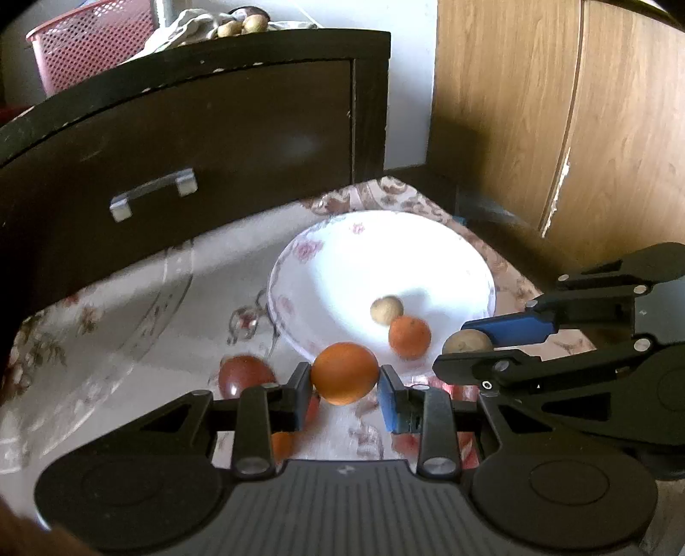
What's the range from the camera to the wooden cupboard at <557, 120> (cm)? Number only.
45.5
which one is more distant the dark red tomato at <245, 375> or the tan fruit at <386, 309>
tan fruit
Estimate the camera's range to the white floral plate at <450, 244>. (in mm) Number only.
269
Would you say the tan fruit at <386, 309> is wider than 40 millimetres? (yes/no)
No.
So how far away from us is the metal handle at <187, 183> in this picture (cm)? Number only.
25.2
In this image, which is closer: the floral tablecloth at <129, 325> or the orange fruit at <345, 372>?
orange fruit
